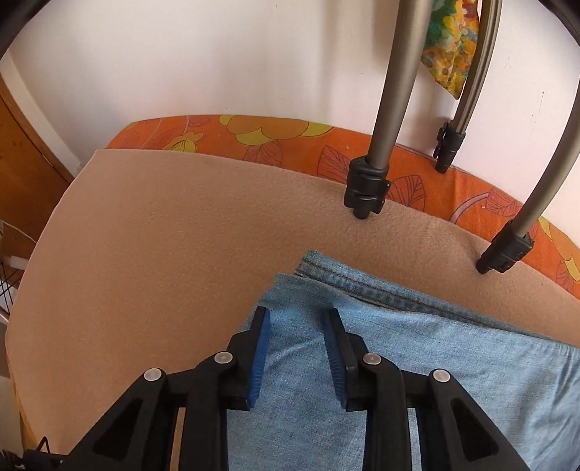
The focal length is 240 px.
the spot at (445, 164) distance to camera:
184 mm.
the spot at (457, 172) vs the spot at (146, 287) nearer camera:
The spot at (146, 287).
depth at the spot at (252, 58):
183 mm.
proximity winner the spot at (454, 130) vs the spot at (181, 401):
The spot at (181, 401).
